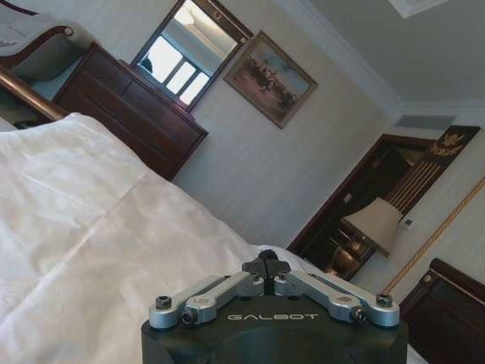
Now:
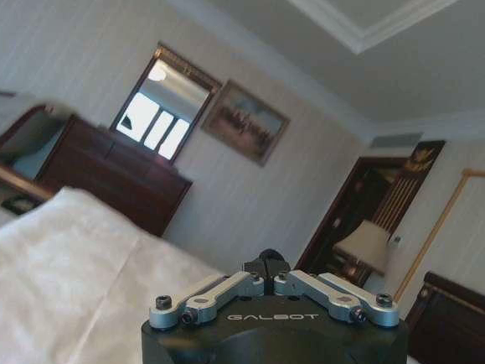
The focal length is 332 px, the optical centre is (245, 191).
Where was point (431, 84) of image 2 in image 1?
[479, 62]
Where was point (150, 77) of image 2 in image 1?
[176, 18]
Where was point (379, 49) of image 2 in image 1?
[430, 14]
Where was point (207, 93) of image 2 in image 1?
[235, 43]
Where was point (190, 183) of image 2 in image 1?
[205, 133]
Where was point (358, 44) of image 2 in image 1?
[407, 6]
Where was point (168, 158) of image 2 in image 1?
[186, 104]
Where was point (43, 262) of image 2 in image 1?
[40, 171]
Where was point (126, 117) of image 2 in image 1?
[147, 58]
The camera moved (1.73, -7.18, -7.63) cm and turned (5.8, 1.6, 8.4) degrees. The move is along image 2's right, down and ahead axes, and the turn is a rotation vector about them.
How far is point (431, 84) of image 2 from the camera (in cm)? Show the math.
In image 1: (479, 62)
Lens distortion: small
Corrected for the turn = (479, 62) rotated by (-5.8, -1.6, -8.4) degrees = (439, 71)
Parallax in y = 71 − 84 = -13 px
Pixels from centre = 71 − 191 = -120 px
Depth = (focal length × move down − pixels from centre × move ahead) ÷ parallax = (332 × (-7.18) − (-120) × (-7.63)) ÷ (-13) = (-2383.76 − 915.6) ÷ (-13) = -3299.36 ÷ (-13) = 253.8 cm
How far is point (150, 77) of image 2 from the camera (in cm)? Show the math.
In image 1: (176, 18)
Lens distortion: small
Corrected for the turn = (176, 18) rotated by (-5.8, -1.6, -8.4) degrees = (148, 69)
Parallax in y = 69 − 77 = -8 px, too small to triangulate
Depth by eye ≈ 320.9 cm
